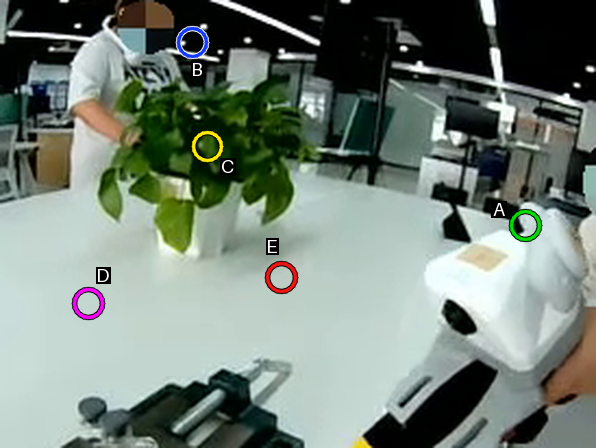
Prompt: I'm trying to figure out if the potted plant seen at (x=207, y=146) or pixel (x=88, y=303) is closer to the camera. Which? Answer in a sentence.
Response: In the depth comparison of the potted plant seen at (x=207, y=146) and pixel (x=88, y=303), the closer one is pixel (x=88, y=303).

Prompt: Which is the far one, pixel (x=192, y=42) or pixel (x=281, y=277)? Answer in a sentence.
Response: Between pixel (x=192, y=42) and pixel (x=281, y=277), the greater distance from the camera belongs to pixel (x=192, y=42).

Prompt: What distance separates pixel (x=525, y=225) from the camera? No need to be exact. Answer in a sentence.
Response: From the viewpoint of this photo, pixel (x=525, y=225) is 210 mm away.

